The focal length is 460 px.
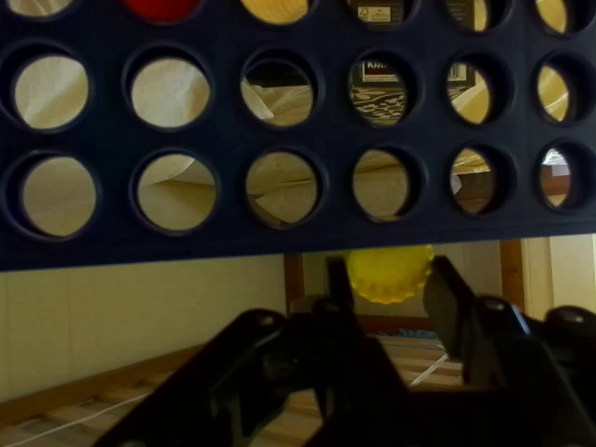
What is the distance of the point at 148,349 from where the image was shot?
1602 mm

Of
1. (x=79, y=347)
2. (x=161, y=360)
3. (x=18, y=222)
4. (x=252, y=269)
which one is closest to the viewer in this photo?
(x=18, y=222)

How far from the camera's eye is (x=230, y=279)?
205.0 cm

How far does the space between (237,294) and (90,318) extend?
2.399 feet

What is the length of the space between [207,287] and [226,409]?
1.865 m

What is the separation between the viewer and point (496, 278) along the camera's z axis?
5.578 feet

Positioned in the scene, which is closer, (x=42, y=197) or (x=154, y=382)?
(x=42, y=197)

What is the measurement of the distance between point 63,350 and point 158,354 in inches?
13.80

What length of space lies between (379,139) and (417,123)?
0.014 m

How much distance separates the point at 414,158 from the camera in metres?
0.151

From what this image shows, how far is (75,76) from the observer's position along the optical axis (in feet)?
1.369

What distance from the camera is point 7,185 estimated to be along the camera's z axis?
0.134 metres

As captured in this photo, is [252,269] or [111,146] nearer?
[111,146]

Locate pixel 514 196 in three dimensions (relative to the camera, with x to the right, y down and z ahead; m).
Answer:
(0.075, -0.009, 0.155)

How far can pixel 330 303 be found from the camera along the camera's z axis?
0.415ft

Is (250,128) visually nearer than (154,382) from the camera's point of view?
Yes

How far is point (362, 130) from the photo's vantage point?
0.147 metres

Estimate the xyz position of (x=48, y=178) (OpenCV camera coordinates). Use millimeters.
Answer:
(-247, -45, 457)

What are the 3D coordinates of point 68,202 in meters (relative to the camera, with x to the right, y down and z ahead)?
(-0.249, -0.023, 0.501)

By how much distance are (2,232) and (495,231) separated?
15.4 cm

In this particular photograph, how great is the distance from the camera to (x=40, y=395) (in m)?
1.236

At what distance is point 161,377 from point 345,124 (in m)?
1.536

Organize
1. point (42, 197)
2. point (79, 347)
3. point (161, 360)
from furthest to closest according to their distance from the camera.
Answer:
1. point (161, 360)
2. point (79, 347)
3. point (42, 197)
